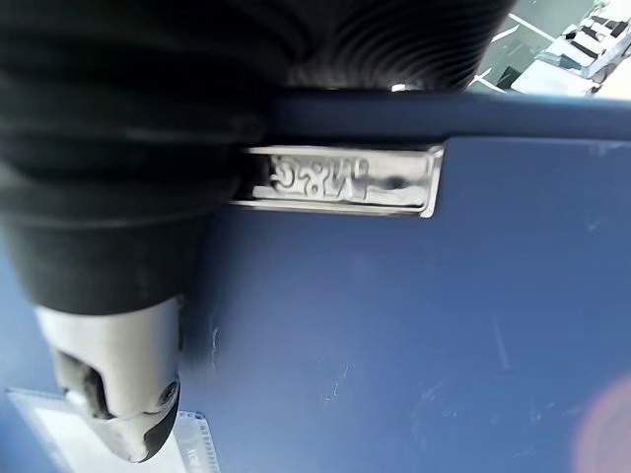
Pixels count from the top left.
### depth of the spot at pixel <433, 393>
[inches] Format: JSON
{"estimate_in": 4.1}

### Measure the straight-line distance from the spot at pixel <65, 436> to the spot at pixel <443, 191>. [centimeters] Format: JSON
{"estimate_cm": 23.2}

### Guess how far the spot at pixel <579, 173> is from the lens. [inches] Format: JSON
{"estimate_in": 2.6}

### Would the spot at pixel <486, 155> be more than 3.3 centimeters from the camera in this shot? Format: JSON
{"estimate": true}

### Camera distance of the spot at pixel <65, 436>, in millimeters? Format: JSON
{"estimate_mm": 176}

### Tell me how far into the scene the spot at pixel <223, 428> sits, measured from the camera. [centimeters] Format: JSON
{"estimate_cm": 14.7}

